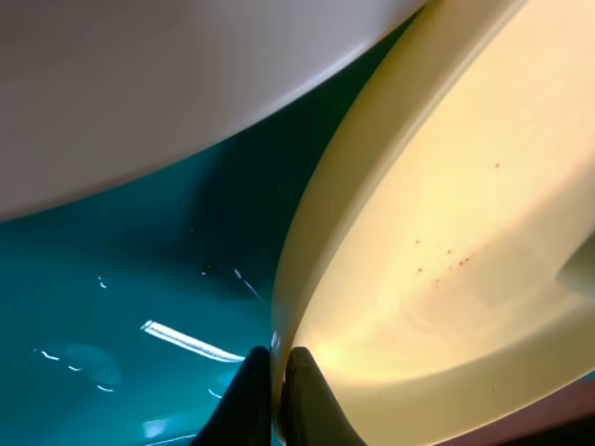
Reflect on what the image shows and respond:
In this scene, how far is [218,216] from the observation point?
0.278 feet

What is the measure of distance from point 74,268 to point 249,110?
0.050 meters

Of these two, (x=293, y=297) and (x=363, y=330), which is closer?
(x=293, y=297)

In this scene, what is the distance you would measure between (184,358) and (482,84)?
0.323ft

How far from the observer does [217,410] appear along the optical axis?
0.209 feet

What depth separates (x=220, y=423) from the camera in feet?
0.196

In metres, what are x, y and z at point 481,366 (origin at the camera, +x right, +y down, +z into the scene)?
(0.078, 0.061, 0.174)

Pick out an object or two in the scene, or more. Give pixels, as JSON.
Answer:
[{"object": "green plate", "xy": [475, 248]}]

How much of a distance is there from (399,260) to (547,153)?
0.046 meters

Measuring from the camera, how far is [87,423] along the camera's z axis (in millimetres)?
115

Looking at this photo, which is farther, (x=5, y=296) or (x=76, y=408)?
(x=76, y=408)

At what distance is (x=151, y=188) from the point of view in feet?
0.246

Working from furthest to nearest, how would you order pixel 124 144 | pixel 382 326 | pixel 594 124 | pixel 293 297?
1. pixel 382 326
2. pixel 594 124
3. pixel 293 297
4. pixel 124 144

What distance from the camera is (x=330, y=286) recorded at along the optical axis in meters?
0.099

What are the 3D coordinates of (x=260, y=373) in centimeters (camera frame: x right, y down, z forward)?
(-0.7, 2.9, 7.7)

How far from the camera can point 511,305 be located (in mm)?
163

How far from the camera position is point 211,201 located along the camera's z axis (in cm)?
8.2

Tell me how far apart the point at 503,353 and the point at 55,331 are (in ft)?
0.562
